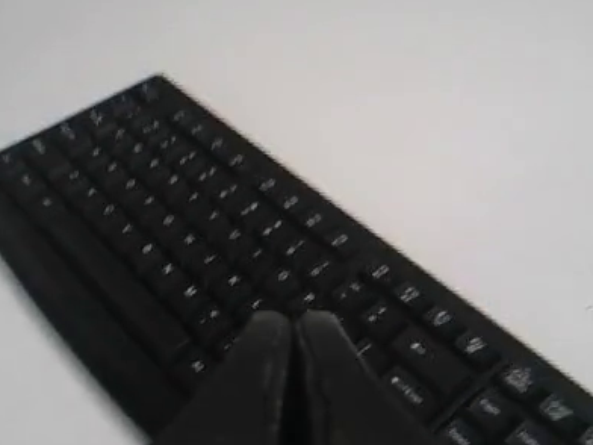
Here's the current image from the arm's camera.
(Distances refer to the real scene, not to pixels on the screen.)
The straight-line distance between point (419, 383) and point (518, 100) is 24.8 centimeters.
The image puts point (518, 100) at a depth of 49.5 centimeters.
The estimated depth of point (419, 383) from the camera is 32.0 centimeters.
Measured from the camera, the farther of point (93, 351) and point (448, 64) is point (448, 64).
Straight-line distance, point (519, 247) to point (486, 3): 26.4 centimeters.
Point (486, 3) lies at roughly 58.7 centimeters from the camera.
